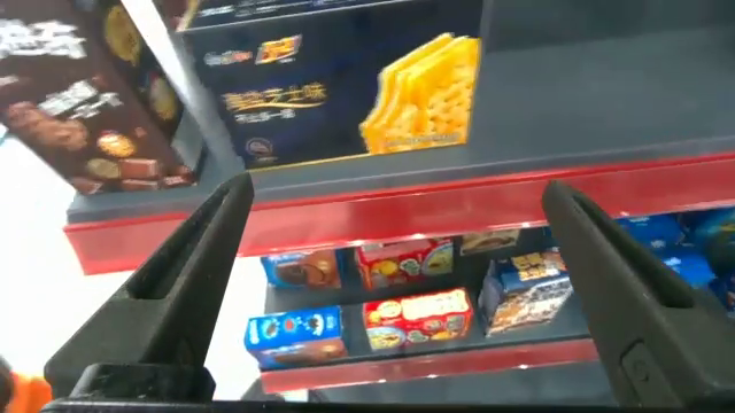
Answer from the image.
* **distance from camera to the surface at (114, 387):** 6.1 cm
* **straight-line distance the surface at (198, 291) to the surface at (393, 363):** 49.0 cm
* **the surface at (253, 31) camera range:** 18.2 cm
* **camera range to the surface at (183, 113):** 24.0 cm
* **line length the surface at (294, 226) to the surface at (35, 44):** 15.8 cm
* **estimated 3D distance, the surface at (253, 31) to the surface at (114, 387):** 16.9 cm
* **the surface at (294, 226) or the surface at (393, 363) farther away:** the surface at (393, 363)
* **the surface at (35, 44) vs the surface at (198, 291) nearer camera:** the surface at (198, 291)
